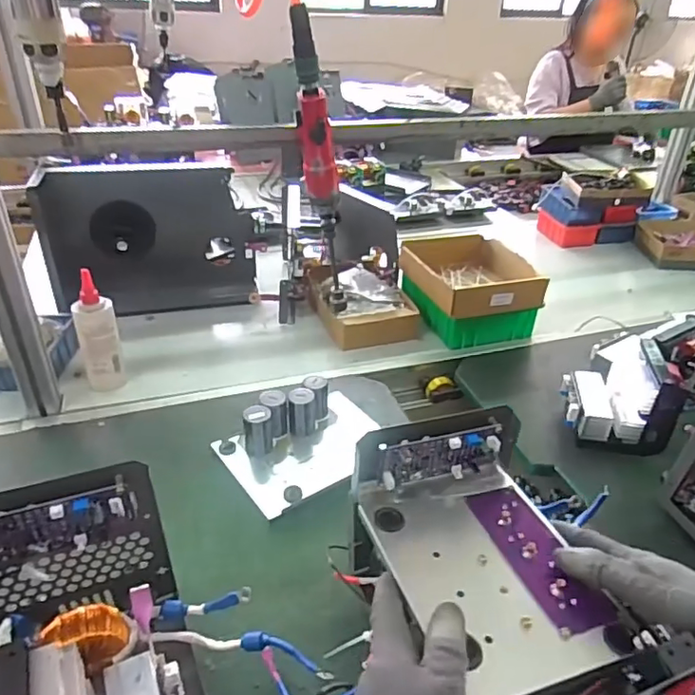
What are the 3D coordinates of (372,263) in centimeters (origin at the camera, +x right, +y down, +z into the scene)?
(4.7, -15.8, 106.7)

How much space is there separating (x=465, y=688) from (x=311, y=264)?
0.819 meters

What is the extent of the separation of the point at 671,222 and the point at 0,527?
143.5 centimetres

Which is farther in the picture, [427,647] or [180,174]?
[180,174]

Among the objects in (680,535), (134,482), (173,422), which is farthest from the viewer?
(173,422)

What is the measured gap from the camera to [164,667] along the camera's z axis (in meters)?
0.430

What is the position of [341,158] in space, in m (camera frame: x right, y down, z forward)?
(-0.015, -0.459, 1.370)

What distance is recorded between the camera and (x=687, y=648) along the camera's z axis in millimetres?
326

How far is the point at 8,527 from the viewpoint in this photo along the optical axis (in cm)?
40.0

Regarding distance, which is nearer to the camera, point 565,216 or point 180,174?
point 180,174

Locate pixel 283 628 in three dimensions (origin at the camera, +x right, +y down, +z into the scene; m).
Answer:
(-0.060, 0.262, 0.528)

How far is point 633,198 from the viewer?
1271mm

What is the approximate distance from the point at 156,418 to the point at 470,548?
1.558 ft

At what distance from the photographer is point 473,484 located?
0.534 m

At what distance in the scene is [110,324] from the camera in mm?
788

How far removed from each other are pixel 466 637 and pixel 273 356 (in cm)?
61.3

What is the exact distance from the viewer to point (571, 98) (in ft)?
6.748

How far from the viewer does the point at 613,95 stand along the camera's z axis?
1.904 metres

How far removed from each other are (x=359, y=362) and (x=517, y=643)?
0.574m

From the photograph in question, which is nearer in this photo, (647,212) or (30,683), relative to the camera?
(30,683)

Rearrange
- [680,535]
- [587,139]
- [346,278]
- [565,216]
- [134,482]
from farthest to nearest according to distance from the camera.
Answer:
1. [587,139]
2. [565,216]
3. [346,278]
4. [680,535]
5. [134,482]

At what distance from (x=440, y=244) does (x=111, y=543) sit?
77.6 cm

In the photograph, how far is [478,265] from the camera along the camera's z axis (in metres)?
1.038
